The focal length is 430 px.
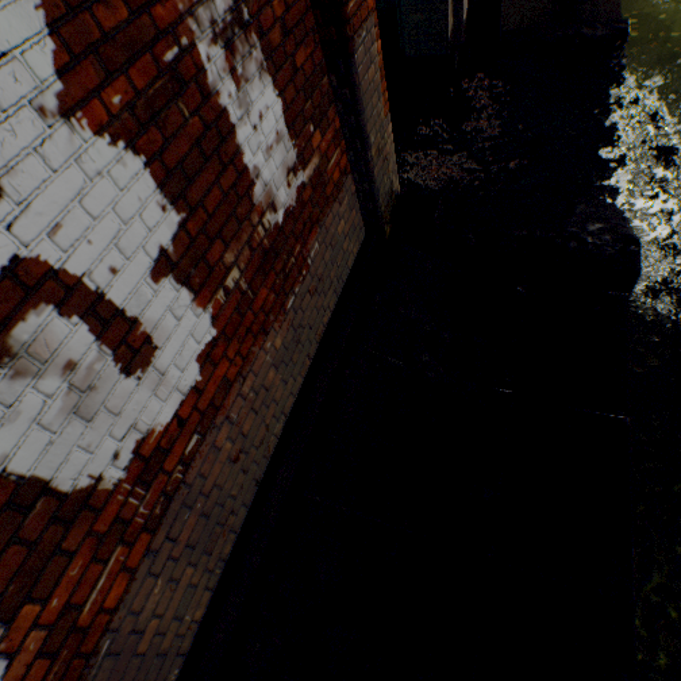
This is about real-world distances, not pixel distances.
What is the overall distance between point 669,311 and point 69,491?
11.2 metres

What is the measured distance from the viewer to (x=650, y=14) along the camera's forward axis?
1505 centimetres

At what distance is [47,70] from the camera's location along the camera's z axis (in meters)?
1.31

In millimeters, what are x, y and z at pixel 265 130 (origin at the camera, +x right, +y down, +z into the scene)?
(-395, -1120, 2341)

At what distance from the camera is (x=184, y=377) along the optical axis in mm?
2019

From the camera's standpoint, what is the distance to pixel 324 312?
3389mm

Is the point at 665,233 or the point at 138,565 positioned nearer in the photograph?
the point at 138,565

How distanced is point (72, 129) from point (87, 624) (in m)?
1.80

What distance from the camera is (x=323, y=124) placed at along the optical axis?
2.94 m

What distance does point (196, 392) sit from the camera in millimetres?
2112

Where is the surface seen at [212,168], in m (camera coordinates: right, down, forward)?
(-0.58, -0.78, 2.01)

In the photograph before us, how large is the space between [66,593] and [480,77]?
7.64m

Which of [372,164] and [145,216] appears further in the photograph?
[372,164]

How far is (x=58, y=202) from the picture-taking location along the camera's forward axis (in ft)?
4.56

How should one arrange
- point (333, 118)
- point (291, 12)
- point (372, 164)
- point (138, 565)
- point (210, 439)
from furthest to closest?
1. point (372, 164)
2. point (333, 118)
3. point (291, 12)
4. point (210, 439)
5. point (138, 565)

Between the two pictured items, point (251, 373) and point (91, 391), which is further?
point (251, 373)

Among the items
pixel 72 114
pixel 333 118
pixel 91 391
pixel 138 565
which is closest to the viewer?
pixel 72 114

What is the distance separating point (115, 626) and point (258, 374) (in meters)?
1.34

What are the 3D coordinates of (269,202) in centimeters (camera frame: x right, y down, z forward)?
(-39, -78, 247)

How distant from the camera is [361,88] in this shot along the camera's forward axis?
116 inches

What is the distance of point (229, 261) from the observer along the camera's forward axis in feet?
7.23

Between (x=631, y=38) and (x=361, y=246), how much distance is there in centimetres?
1830

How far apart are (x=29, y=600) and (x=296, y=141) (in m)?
2.51
